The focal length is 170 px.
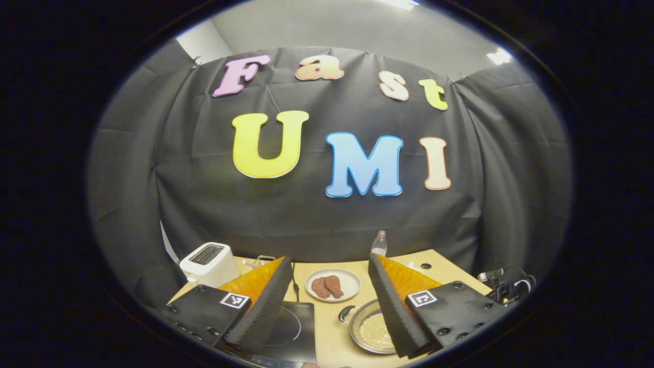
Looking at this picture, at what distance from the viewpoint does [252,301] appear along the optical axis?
0.064 m

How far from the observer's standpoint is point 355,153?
639 mm

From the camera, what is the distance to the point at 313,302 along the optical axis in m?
0.403

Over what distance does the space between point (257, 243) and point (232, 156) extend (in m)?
0.441

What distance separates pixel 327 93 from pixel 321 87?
2.06 inches

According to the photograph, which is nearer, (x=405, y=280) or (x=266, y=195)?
(x=405, y=280)

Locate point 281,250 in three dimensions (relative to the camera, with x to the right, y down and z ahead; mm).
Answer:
(-200, 325, 657)

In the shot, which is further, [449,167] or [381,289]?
[449,167]

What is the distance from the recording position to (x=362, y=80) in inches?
26.78

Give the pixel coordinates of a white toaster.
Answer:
(209,263)

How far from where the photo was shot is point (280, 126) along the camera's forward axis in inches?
24.23

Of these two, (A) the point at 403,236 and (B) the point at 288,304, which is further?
(A) the point at 403,236

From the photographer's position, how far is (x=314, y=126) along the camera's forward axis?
0.631 m

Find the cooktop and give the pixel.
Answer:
(294, 327)

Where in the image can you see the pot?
[368, 329]

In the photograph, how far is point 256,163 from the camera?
0.594 meters

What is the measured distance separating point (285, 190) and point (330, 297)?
0.475 meters

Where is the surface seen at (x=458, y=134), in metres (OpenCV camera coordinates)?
(0.855, -0.381, 0.748)

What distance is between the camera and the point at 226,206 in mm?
598

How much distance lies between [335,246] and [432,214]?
1.668 ft
